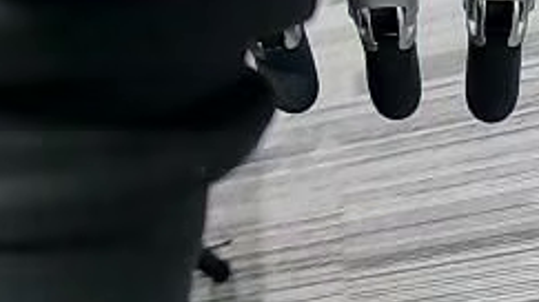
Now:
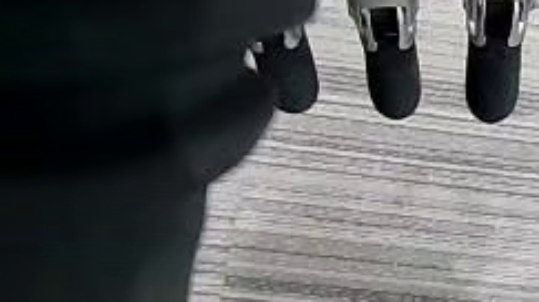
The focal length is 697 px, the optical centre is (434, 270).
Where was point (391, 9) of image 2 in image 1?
on the gripper
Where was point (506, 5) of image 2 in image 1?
on the gripper
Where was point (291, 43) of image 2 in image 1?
on the gripper
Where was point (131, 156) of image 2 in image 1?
on the gripper
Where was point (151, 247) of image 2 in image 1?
on the gripper
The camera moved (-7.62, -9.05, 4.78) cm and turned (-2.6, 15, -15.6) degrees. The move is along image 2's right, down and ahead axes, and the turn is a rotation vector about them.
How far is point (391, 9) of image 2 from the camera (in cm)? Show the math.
Match in image 1: it moves with the camera, so can't triangulate
Depth by eye ≈ 16.0 cm
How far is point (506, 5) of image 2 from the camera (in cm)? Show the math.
Match in image 1: it moves with the camera, so can't triangulate
Depth by eye ≈ 16.1 cm
